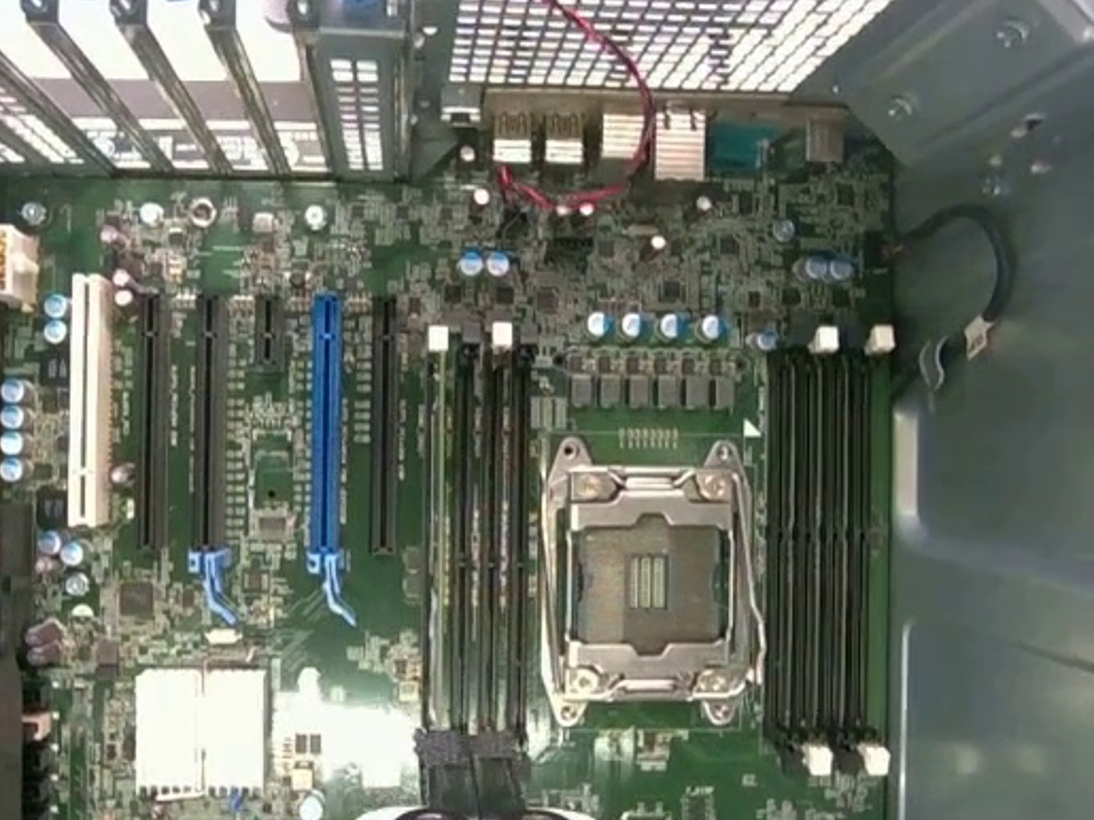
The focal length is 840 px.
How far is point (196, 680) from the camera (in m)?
0.295
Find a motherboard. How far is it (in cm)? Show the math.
Location: (387, 464)
Endpoints: (42, 533), (887, 520)
Size in the image = √((887 - 42)² + (533 - 520)²) = 845 px
True size ≈ 30.8 cm
Depth = focal length · true size / size in the image = 840 · 30.8 / 845 = 30.6 cm
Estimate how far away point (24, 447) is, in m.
0.295
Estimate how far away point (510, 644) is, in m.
0.303
